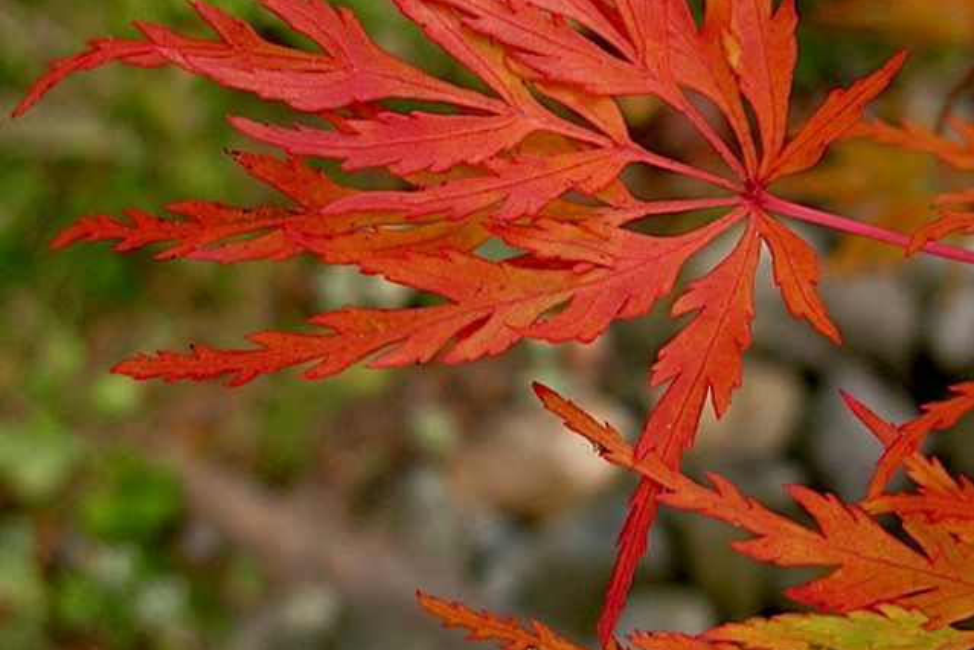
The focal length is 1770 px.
If you measured from the camera, would the blurred stone at (534, 461) or the japanese maple leaf at (511, 144) be closer?
Answer: the japanese maple leaf
I'd like to know the distance between the blurred stone at (534, 461) and the japanese maple leaf at (511, 144). (Unit: cm)
Answer: 26.6 cm
